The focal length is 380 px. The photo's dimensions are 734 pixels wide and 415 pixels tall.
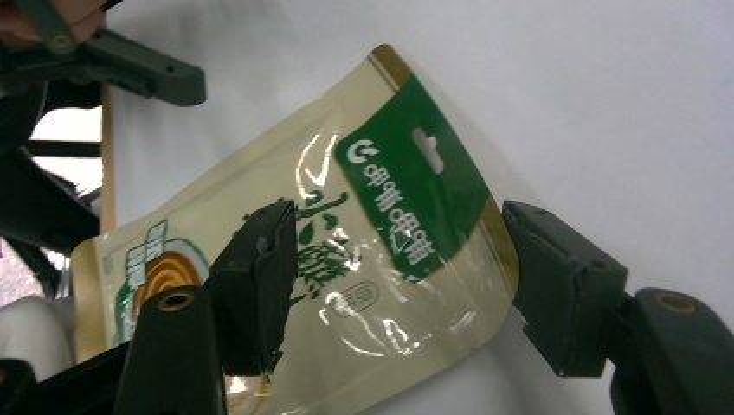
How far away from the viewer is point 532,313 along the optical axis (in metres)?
0.085

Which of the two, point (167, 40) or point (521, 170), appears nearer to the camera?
point (521, 170)

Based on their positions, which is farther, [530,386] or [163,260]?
[163,260]

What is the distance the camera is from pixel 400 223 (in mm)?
137

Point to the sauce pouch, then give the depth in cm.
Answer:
[347, 251], 14.1 cm

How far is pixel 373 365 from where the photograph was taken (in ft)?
0.399

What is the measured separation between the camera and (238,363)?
7.4 cm

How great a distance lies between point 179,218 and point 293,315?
8.0 centimetres

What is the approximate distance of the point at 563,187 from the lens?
0.437ft

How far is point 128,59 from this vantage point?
139 mm

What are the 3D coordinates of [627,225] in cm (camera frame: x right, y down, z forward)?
(8.6, 0.6, 12.3)

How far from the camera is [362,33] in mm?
193

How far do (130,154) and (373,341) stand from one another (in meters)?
0.179

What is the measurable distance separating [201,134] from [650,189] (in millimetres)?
201

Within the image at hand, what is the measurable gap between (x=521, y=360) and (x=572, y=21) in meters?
0.139

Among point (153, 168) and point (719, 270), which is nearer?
point (719, 270)

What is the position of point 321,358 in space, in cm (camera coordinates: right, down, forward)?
(-1.5, 5.1, 12.7)

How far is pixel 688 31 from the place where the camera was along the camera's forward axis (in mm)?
141
